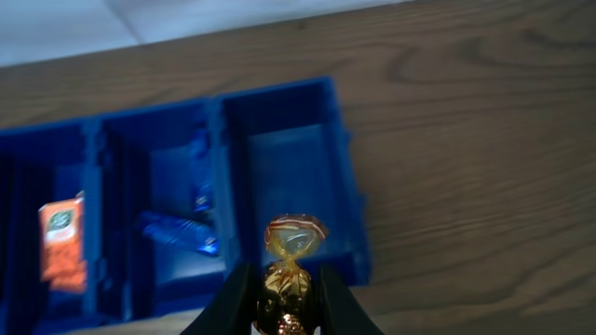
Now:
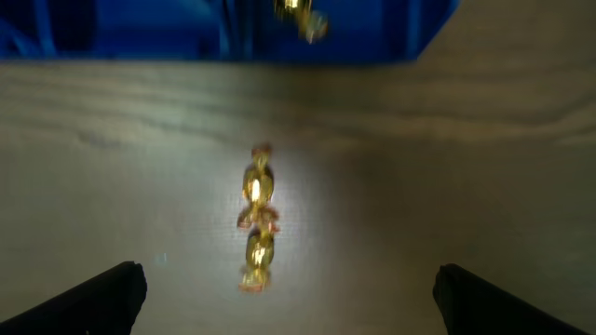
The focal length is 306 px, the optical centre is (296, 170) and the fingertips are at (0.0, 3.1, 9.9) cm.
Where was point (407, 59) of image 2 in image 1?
[361, 284]
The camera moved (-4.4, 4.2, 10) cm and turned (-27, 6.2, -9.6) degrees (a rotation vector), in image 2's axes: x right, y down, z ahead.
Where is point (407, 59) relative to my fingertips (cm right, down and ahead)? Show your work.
In image 1: (361, 284)
Lens distortion: small
Without the rotation = (361, 284) rotated by (27, -6.2, 9.6) degrees = (317, 141)
Parallax in x = 317 - 407 = -90 px
Pixels from centre = 317 - 296 = 21 px
Depth = (focal length * move right - pixels from centre * move ahead) / parallax = (306 * (-4.4) - 21 * 10) / (-90) = (-1346.4 - 210) / (-90) = -1556.4 / (-90) = 17.3 cm
Right of the camera = (x - centre x) * depth / focal length = (407 - 296) * 17.3 / 306 = 6.3 cm
Down from the camera = (y - centre y) * depth / focal length = (59 - 170) * 17.3 / 306 = -6.3 cm
From the fingertips = (right, down, depth) - fingertips = (6.3, -6.3, 17.3) - (0.0, 3.1, 9.9) = (6.3, -9.4, 7.4) cm
Would the fingertips close on that exact spot? no
